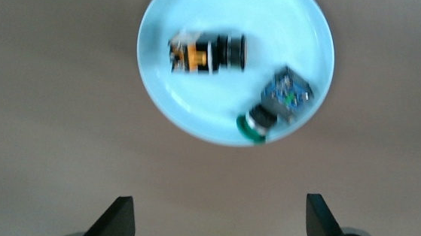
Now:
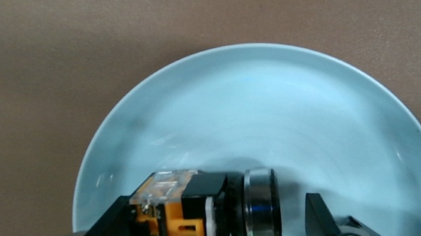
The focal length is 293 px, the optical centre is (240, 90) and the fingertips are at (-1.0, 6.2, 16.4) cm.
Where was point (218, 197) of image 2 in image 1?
[214, 45]
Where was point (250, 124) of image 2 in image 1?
[234, 8]
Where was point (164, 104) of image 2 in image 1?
out of view
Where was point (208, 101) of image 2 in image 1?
out of view
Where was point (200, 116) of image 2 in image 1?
[206, 2]
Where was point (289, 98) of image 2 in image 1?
out of view
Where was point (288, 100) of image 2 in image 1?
out of view
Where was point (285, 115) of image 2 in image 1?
[254, 5]
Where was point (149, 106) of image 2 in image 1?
out of view
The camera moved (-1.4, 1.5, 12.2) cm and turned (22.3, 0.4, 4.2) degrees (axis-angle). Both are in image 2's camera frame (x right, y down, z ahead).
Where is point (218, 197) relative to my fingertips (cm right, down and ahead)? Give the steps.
Same point in image 1: (214, 45)
Lens distortion: small
With the camera's turn undone = (214, 45) rotated by (-22.3, -0.4, -4.2) degrees = (212, 163)
Parallax in y = 163 - 197 = -34 px
Pixels from centre = 163 - 90 = 73 px
Depth = (focal length * move down - pixels from centre * move ahead) / parallax = (293 * 1.5 - 73 * 12.2) / (-34) = (439.5 - 890.6) / (-34) = -451.1 / (-34) = 13.3 cm
Right of the camera = (x - centre x) * depth / focal length = (218 - 240) * 13.3 / 293 = -1.0 cm
Down from the camera = (y - centre y) * depth / focal length = (197 - 90) * 13.3 / 293 = 4.9 cm
From the fingertips = (right, down, depth) - fingertips = (-1.0, 4.9, 13.3) - (-1.0, 6.2, 16.4) = (0.0, -1.3, -3.1) cm
Is that point where the fingertips would close? maybe
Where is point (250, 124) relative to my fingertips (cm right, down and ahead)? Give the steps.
Same point in image 1: (234, 8)
Lens distortion: small
With the camera's turn undone = (234, 8) rotated by (-22.3, -0.4, -4.2) degrees = (230, 125)
Parallax in x = 230 - 250 = -20 px
Pixels from centre = 230 - 240 = -10 px
Depth = (focal length * move right - pixels from centre * move ahead) / parallax = (293 * (-1.4) - (-10) * 12.2) / (-20) = (-410.2 - (-122)) / (-20) = -288.2 / (-20) = 14.4 cm
Right of the camera = (x - centre x) * depth / focal length = (250 - 240) * 14.4 / 293 = 0.5 cm
Down from the camera = (y - centre y) * depth / focal length = (124 - 90) * 14.4 / 293 = 1.7 cm
From the fingertips = (right, down, depth) - fingertips = (0.5, 1.7, 14.4) - (-1.0, 6.2, 16.4) = (1.5, -4.5, -2.0) cm
Is that point where the fingertips would close? no
